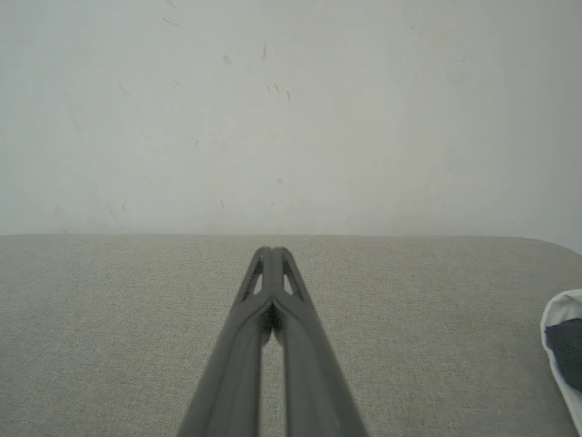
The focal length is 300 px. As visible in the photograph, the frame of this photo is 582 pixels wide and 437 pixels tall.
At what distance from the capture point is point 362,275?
0.357m

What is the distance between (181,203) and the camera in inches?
24.46

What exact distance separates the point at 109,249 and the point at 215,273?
0.680 ft

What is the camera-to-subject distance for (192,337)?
0.274 metres

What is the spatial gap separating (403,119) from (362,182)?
0.126 metres

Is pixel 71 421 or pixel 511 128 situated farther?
pixel 511 128

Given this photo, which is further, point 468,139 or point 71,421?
point 468,139

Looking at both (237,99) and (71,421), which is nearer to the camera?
(71,421)

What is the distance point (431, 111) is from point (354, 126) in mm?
123

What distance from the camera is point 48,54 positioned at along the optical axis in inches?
19.58

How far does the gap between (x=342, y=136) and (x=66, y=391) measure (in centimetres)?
49.3

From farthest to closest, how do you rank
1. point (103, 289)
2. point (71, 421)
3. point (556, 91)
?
point (556, 91) > point (103, 289) > point (71, 421)

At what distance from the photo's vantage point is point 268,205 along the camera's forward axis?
60.3cm

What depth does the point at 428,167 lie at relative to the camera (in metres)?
0.540

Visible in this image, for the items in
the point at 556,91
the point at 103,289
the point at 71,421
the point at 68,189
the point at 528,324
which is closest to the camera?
the point at 71,421

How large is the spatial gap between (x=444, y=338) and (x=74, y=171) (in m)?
0.725

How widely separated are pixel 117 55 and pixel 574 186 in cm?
82.4

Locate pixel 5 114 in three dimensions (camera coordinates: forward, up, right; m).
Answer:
(0.560, 0.214, -0.587)

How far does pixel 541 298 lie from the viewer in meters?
0.320

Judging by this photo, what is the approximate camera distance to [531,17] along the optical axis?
42.3cm

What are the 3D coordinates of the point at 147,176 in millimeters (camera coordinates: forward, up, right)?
(600, 85, -298)

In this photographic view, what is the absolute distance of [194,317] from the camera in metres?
0.297

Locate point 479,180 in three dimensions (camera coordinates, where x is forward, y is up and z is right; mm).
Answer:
(542, 67, 333)
